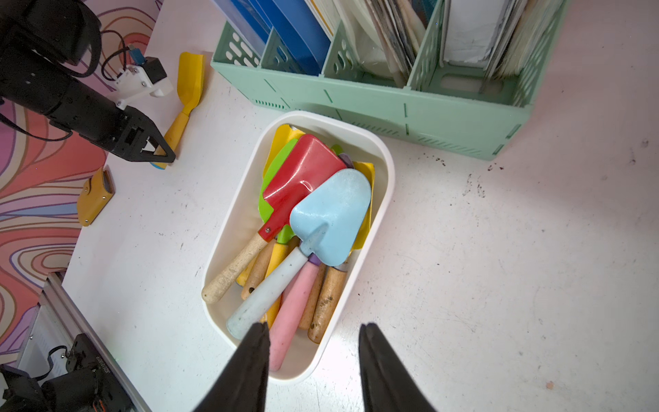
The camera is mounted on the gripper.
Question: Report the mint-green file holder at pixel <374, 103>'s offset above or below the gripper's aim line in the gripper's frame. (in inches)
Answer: 2.8 up

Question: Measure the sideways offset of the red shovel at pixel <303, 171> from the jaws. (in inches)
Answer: 0.7 to the left

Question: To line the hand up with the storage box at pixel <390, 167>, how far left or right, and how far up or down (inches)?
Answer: 2.5 to the right; 1.0 up

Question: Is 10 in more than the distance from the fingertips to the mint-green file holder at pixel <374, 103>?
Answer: Yes.

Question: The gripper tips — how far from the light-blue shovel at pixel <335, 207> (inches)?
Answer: 5.8

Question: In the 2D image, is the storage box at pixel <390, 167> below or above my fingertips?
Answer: Above.

